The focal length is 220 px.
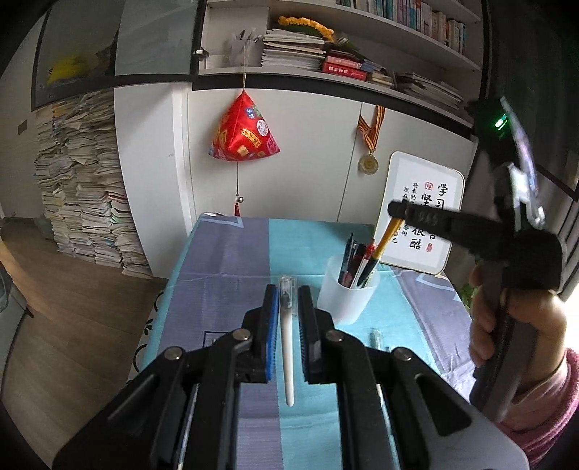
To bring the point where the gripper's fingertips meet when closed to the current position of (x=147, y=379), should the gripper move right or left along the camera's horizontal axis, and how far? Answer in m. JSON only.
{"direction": "left", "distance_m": 0.046}

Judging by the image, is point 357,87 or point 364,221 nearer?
point 357,87

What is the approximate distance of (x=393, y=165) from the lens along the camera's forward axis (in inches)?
15.90

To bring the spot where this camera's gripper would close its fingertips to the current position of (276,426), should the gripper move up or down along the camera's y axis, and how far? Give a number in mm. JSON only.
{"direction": "down", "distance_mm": 185}

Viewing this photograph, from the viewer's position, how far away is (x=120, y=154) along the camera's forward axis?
0.531m

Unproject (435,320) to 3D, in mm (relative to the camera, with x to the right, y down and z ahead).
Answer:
(266, 156, 325)

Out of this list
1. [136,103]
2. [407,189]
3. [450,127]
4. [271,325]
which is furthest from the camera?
[450,127]

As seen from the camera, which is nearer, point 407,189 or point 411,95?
point 407,189

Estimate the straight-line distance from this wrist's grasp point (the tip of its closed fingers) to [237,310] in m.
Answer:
0.221

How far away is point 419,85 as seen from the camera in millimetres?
591

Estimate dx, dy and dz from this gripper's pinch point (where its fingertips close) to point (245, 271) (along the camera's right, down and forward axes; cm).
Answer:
(-8.1, 2.8, 25.8)

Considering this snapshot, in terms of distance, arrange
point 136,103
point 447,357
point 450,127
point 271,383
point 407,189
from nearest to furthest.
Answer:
point 271,383, point 447,357, point 407,189, point 136,103, point 450,127

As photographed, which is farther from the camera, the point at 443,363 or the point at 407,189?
the point at 407,189

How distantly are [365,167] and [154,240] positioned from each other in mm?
809

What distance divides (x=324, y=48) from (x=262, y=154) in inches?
18.38

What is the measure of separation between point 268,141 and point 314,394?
565mm

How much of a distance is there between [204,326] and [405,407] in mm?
303

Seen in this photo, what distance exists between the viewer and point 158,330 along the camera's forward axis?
262mm

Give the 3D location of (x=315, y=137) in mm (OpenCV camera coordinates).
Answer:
(72, -294, 611)

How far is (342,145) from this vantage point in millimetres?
628

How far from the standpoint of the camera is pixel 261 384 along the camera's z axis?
231 millimetres

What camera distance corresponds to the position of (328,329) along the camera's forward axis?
0.274 ft

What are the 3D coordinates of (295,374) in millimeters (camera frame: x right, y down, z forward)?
(6, 177, 245)

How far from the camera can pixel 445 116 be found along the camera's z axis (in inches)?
22.23

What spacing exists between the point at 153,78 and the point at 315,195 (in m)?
0.592

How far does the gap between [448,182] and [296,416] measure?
50.6 centimetres

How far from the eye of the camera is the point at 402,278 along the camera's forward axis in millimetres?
407
